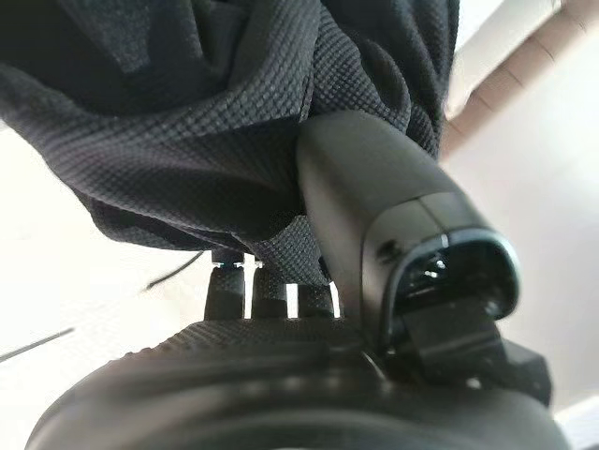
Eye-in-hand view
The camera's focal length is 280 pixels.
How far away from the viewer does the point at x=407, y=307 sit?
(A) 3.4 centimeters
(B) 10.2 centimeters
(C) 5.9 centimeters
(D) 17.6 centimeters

C

